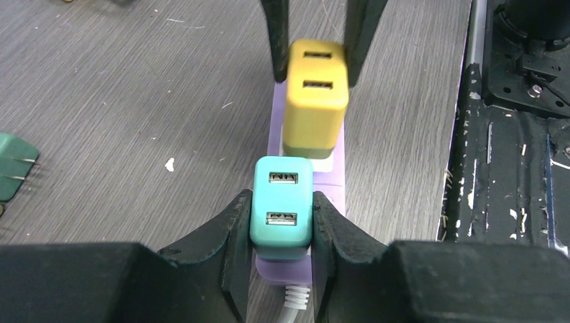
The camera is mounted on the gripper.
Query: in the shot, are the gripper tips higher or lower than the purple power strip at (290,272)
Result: higher
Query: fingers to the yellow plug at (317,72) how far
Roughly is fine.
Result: 0.06 meters
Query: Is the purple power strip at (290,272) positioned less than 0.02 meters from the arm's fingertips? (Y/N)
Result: N
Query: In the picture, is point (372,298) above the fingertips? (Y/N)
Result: N
